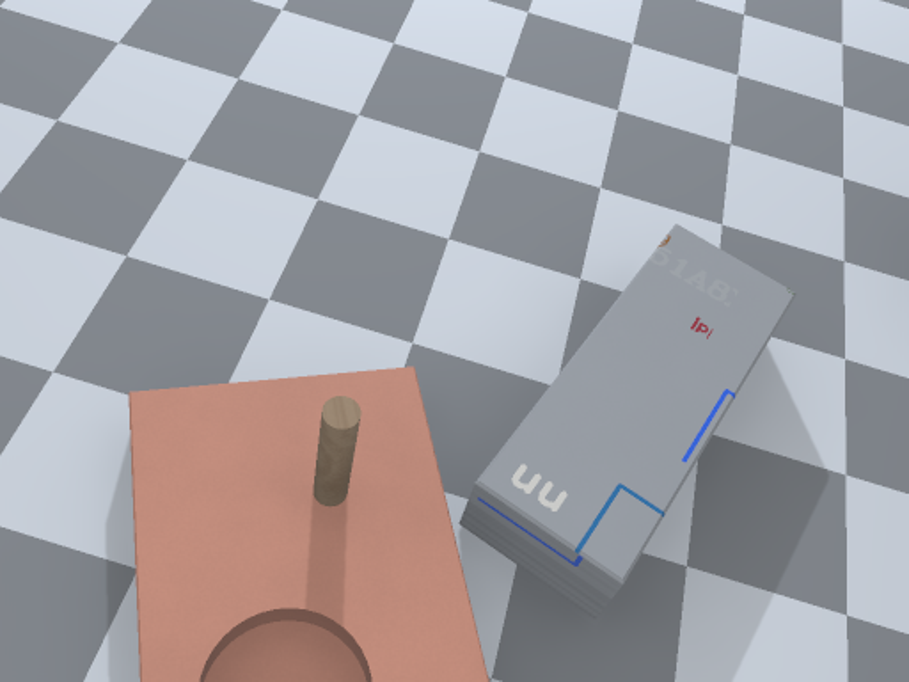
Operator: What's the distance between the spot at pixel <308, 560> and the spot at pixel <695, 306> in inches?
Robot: 5 inches
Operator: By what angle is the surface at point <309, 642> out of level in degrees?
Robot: 0 deg
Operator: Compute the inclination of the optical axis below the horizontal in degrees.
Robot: 52 deg
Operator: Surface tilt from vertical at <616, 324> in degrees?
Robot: 89 deg
